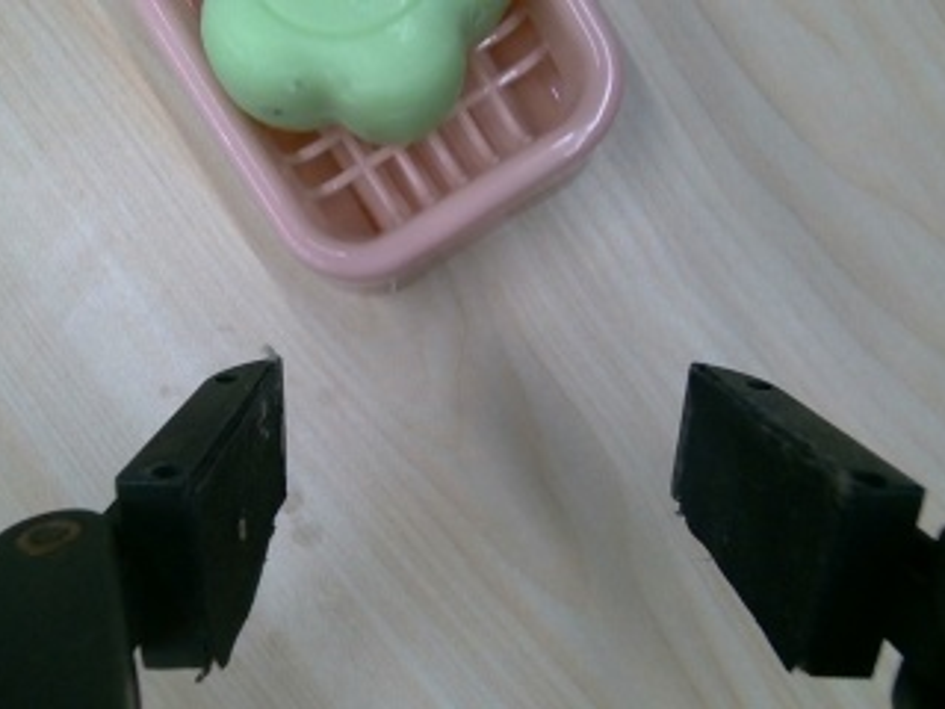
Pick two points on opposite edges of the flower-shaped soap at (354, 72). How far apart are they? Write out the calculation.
Physical size: about 4.8 cm
Opposite edges: (214, 72), (462, 72)
Size in the image = 462 - 214 = 248 px
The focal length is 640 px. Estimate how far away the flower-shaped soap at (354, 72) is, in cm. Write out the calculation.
Depth = focal length * physical size / size in the image = 640 * 4.8 / 248 = 12.4 cm
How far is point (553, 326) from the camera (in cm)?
17.2
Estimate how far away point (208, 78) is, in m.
0.139
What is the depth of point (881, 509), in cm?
6.4
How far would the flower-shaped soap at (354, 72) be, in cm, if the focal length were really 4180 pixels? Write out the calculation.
Depth = focal length * physical size / size in the image = 4180 * 4.8 / 248 = 80.9 cm
